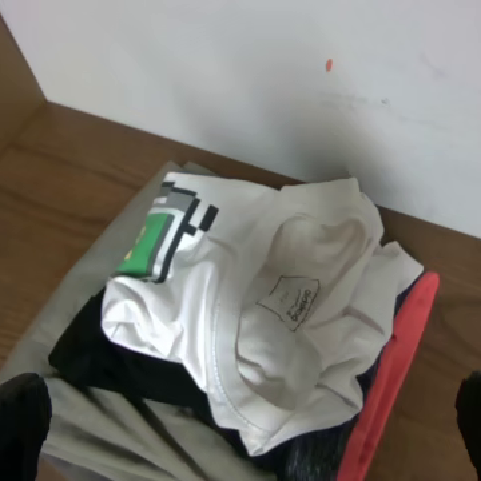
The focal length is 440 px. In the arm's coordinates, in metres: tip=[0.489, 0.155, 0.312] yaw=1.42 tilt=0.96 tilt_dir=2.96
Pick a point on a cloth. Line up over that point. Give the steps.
Cloth: at (250, 293)
Where the gripper would land: (239, 453)
Error right in the image ≈ 0.005 m
Error up in the image ≈ 0.113 m
Image right, in the arm's axes = (cos(yaw), sin(yaw)) = (cos(1.42), sin(1.42)) = (0.150, 0.989)
Image up, in the arm's axes = (-sin(yaw), cos(yaw)) = (-0.989, 0.150)
Move = error right × image right + error up × image up = 0.005 × (0.150, 0.989) + 0.113 × (-0.989, 0.150) = (-0.111, 0.022) m
New position = tip + move = (0.489, 0.155) + (-0.111, 0.022) = (0.378, 0.177) m
Distance to move = √((-0.111)² + 0.022²) = 0.113 m
Already lined up (within 0.02 m)? 0.113 ≥ 0.02, so no
